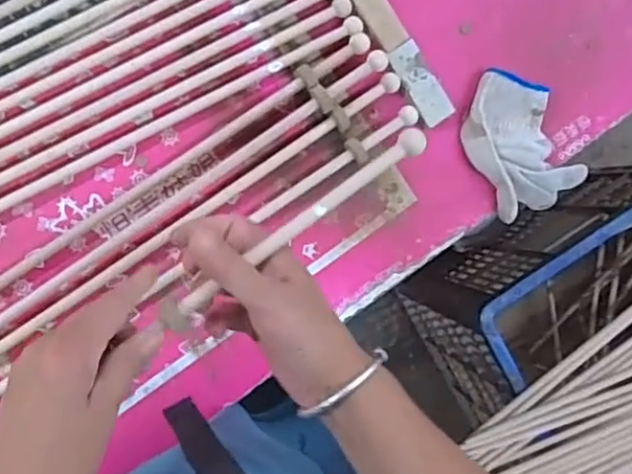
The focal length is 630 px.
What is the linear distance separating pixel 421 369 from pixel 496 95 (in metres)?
0.836

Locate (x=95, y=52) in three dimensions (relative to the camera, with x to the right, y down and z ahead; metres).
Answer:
(-0.198, -0.166, 0.545)

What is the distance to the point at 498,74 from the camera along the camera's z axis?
0.602 metres

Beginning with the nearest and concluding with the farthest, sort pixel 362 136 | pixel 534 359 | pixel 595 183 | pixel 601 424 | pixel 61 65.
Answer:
pixel 61 65 < pixel 362 136 < pixel 601 424 < pixel 595 183 < pixel 534 359

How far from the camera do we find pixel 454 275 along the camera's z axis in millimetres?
1096

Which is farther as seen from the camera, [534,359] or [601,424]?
[534,359]

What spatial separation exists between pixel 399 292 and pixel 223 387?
2.406 ft

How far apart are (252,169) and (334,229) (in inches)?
3.81

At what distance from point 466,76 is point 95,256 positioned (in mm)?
388

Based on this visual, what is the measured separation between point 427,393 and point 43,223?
99.6 centimetres

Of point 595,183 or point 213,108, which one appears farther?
point 595,183

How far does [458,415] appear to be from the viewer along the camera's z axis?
1.370 meters

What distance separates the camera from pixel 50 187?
54.6 cm

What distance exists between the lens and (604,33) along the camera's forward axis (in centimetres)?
64.6

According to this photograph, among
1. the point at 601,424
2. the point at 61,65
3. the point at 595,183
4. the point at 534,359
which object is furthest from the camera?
the point at 534,359

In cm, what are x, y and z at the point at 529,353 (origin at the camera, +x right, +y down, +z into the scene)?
(41.9, 22.7, 129.4)

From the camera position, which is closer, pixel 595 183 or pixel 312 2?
pixel 312 2

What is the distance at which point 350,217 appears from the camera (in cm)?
60.2

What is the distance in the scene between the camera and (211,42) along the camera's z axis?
1.844ft

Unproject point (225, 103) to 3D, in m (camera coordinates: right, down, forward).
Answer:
(-0.084, -0.124, 0.570)

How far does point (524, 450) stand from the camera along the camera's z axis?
944 millimetres

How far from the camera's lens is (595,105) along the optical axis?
0.649 metres

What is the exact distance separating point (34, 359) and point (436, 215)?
0.397 meters
